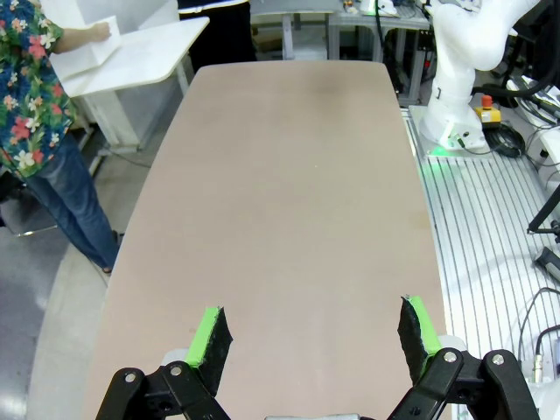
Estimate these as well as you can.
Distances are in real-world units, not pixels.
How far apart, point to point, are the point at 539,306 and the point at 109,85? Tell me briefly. Looks like 59.6 inches.
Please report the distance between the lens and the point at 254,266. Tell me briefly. I'd say 21.1 inches.
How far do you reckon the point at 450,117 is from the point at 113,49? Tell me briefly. About 56.3 inches.
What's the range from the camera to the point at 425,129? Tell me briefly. Maybe 34.3 inches.
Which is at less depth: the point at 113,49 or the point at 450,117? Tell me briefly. It's the point at 450,117.
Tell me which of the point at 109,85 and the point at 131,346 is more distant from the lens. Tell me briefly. The more distant is the point at 109,85.
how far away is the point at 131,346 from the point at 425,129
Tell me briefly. That's roughly 36.8 inches.
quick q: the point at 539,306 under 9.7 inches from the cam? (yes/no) No.
